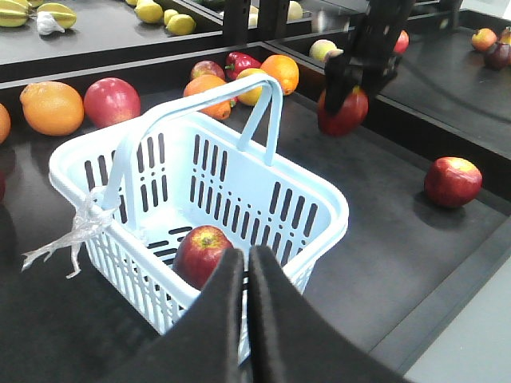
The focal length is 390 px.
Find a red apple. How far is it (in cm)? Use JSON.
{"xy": [453, 179], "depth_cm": 60.1}
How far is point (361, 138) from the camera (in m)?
0.807
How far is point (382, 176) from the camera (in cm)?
69.8
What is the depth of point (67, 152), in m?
0.410
